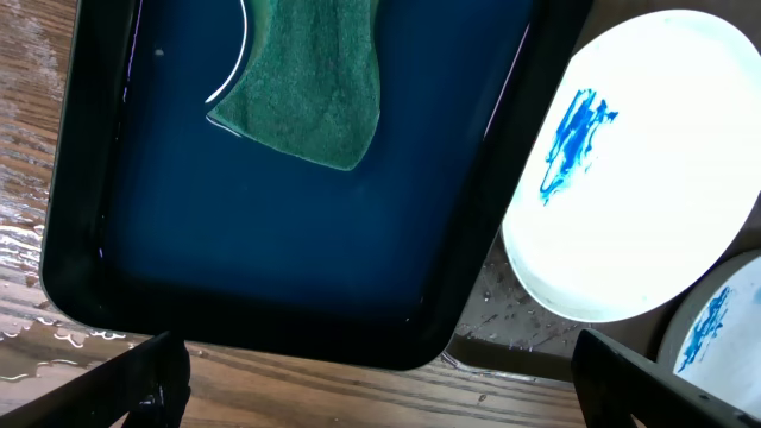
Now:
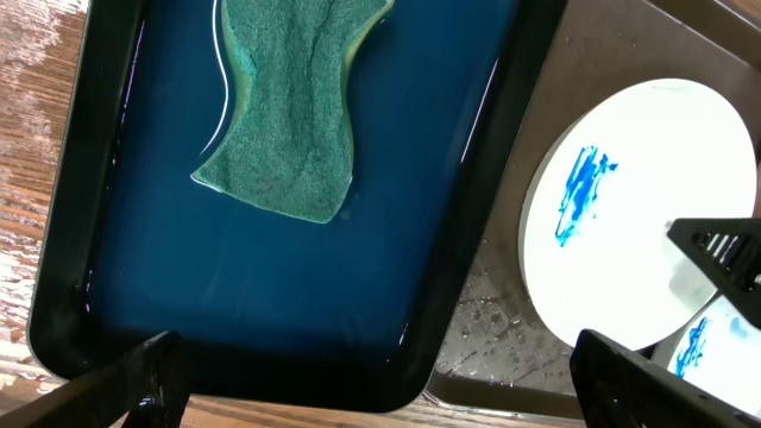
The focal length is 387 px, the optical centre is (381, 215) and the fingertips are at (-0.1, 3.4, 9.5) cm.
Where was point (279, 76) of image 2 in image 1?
[303, 3]
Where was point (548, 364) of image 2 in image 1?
[569, 331]
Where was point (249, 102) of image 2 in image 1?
[269, 35]
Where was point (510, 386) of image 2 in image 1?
[529, 351]
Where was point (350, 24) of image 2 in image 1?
out of view
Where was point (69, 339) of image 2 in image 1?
[83, 285]
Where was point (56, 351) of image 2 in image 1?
[71, 297]
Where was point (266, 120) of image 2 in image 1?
[289, 53]
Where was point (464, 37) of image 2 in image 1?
out of view
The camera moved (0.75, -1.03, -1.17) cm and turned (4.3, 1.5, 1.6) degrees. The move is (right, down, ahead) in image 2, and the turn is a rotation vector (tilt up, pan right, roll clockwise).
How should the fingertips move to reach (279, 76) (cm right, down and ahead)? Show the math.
Match in image 1: (303, 3)
Lens distortion: small
Without the rotation = (303, 3) rotated by (-4.3, -1.5, -1.6) degrees = (290, 41)
Disparity in y = 41 - 76 = -35 px
Pixels from centre = 41 - 215 = -174 px
Depth = (focal length × move down - pixels from centre × move ahead) / disparity = (387 × (-1.03) - (-174) × (-1.17)) / (-35) = (-398.61 - 203.58) / (-35) = -602.19 / (-35) = 17.2 cm
Right of the camera = (x - centre x) × depth / focal length = (279 - 381) × 17.2 / 387 = -4.5 cm
Down from the camera = (y - centre y) × depth / focal length = (76 - 215) × 17.2 / 387 = -6.2 cm
Offset = (right, down, depth) - fingertips = (-4.5, -6.2, 17.2) - (-0.1, 3.4, 9.5) = (-4.4, -9.6, 7.7) cm
Between the fingers? no
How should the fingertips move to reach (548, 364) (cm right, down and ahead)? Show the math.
Match in image 1: (569, 331)
Lens distortion: small
Without the rotation = (569, 331) rotated by (-4.3, -1.5, -1.6) degrees = (565, 356)
Disparity in x = 565 - 548 = 17 px
Pixels from centre = 565 - 381 = 184 px
Depth = (focal length × move right - pixels from centre × move ahead) / disparity = (387 × 0.75 - 184 × (-1.17)) / 17 = (290.25 - (-215.28)) / 17 = 505.53 / 17 = 29.7 cm
Right of the camera ≈ 13.0 cm
Down from the camera ≈ 11.6 cm
Offset = (right, down, depth) - fingertips = (13.0, 11.6, 29.7) - (-0.1, 3.4, 9.5) = (13.1, 8.2, 20.2) cm
Between the fingers? no
